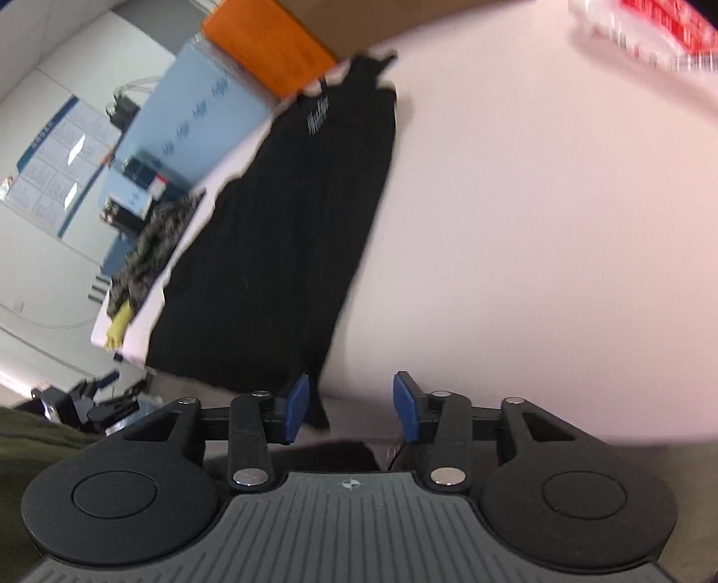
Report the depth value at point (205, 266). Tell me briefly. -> Point (205, 266) sits about 447 millimetres away.
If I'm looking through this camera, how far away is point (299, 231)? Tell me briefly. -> 328 millimetres or so.
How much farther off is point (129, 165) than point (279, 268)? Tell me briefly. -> Close to 432 millimetres.
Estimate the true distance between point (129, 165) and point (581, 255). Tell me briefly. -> Best guess: 1037 millimetres.
